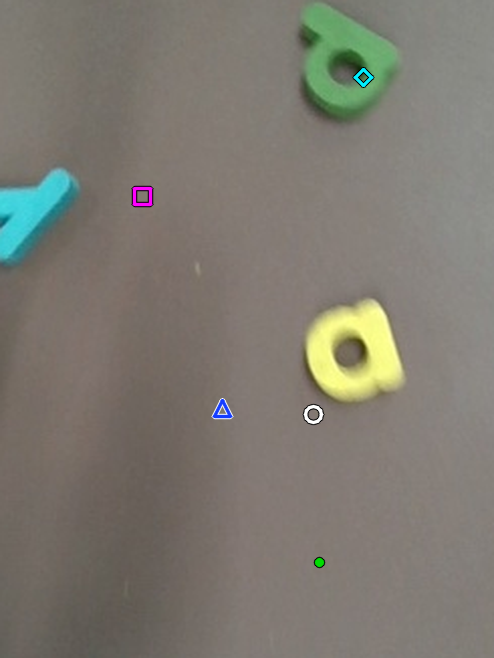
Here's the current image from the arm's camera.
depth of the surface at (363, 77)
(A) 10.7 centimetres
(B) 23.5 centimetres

B

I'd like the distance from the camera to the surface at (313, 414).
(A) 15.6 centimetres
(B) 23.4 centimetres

B

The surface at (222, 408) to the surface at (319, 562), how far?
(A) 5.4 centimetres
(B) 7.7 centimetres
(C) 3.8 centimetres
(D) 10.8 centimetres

A

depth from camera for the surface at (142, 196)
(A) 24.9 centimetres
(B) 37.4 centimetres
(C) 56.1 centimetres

A

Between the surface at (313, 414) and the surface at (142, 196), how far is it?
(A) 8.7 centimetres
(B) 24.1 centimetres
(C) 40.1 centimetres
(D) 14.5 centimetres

A

